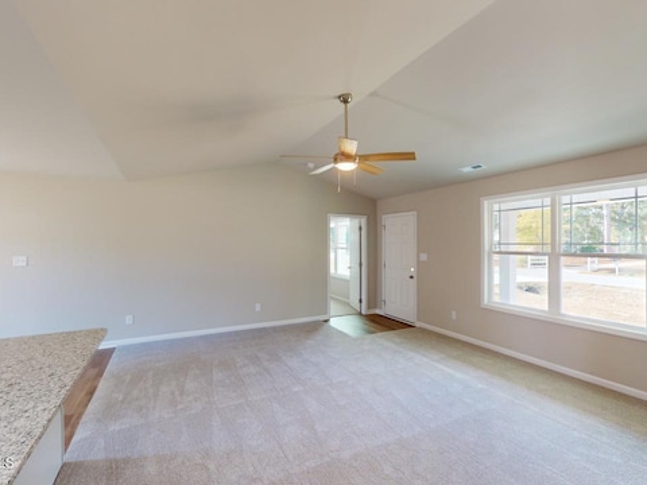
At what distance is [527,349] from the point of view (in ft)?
12.9

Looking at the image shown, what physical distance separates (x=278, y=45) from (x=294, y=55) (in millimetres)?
169

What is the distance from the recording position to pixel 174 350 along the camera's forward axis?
4529 mm

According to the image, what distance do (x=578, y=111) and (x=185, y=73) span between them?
295 cm

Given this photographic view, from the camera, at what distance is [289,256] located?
5.88 m

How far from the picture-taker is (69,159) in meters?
3.67

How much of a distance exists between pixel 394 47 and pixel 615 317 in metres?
3.48

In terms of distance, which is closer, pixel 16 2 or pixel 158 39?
pixel 16 2

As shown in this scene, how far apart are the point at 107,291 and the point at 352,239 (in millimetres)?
4413

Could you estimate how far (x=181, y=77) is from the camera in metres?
2.11

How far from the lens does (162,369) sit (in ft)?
12.7

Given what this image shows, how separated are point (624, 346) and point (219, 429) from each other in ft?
12.6

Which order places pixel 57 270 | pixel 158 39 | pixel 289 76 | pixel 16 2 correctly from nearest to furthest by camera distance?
pixel 16 2, pixel 158 39, pixel 289 76, pixel 57 270

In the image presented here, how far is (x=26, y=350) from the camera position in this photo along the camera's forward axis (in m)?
1.72

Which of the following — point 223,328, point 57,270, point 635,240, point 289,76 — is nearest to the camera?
point 289,76

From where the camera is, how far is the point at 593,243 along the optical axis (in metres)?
3.39

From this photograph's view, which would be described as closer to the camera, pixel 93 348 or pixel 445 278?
pixel 93 348

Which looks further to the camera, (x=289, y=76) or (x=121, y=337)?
(x=121, y=337)

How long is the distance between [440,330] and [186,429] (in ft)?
12.8

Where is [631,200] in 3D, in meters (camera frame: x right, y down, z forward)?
(3.07, -0.42, 3.10)

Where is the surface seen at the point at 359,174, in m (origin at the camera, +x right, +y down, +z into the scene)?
(0.62, -1.15, 5.48)

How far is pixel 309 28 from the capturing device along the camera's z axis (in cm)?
179

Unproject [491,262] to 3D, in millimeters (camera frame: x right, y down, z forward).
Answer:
(2370, 275, 4475)
